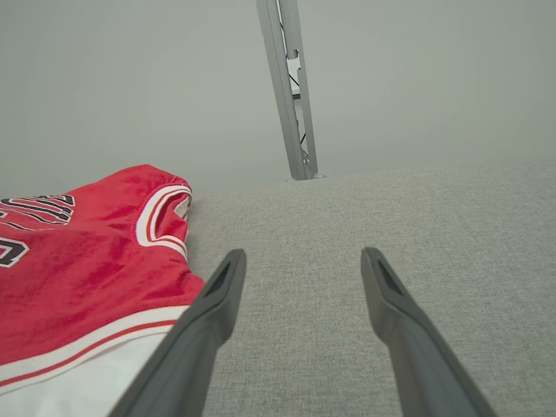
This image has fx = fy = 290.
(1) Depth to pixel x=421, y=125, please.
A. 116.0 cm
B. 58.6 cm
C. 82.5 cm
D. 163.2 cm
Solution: B
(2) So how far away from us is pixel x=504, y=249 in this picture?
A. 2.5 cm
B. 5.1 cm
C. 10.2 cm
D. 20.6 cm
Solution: D
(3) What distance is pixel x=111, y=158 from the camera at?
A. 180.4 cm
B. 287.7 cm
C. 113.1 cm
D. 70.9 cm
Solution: D
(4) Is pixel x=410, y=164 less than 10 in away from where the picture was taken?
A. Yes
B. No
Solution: B
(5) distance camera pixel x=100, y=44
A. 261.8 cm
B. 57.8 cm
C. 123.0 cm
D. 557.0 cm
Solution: B
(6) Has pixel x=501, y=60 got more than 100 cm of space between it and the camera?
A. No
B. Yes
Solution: A
